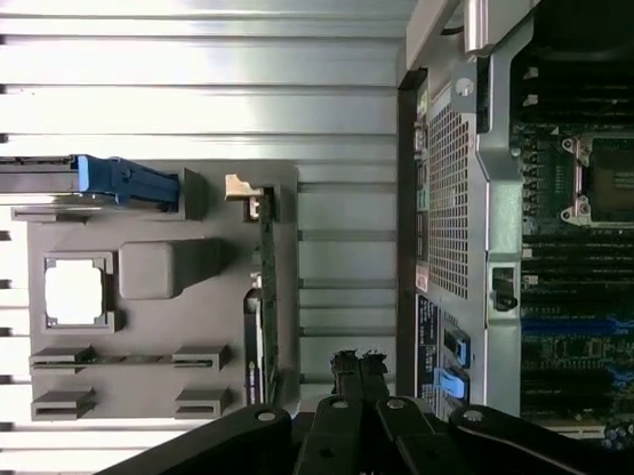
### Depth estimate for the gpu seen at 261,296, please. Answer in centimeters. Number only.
29.7

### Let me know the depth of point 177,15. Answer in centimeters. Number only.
36.7

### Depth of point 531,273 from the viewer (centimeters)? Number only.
34.1

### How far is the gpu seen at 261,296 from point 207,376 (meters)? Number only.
0.113

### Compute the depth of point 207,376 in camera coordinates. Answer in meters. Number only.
0.366

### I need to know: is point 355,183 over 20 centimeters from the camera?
yes

